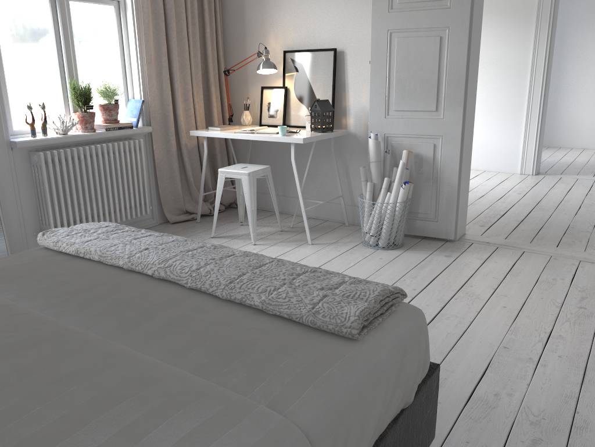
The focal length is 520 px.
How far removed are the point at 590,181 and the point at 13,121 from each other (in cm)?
574

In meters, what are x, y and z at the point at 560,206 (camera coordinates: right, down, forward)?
(2.43, -0.14, 4.77)

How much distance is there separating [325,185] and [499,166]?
10.3ft

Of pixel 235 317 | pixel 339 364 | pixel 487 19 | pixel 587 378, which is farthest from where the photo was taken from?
pixel 487 19

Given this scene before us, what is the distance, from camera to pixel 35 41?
3431 mm

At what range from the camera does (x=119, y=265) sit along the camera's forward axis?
1.76 metres

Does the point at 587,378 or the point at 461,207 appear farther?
the point at 461,207

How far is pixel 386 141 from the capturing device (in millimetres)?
3799

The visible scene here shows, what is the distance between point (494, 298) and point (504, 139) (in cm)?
406

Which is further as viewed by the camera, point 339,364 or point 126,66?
point 126,66

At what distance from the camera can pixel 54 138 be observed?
11.2 ft

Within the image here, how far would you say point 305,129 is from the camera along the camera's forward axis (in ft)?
13.5

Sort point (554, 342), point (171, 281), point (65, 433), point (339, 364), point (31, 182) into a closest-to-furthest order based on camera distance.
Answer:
point (65, 433), point (339, 364), point (171, 281), point (554, 342), point (31, 182)

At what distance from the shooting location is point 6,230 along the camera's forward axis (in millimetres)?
3298

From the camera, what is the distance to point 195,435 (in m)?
0.94

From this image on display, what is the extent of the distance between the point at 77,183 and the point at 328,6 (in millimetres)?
2272

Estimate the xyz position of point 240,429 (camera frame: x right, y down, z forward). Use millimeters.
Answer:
(-107, 393, 977)

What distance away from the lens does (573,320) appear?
256cm

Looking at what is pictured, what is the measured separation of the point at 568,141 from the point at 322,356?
8.55 meters

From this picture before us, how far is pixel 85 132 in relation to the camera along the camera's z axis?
3646 millimetres

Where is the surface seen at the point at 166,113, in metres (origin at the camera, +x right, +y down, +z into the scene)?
(-1.05, -0.86, 4.13)

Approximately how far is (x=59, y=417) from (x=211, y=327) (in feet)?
1.57

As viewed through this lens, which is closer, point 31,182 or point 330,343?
point 330,343
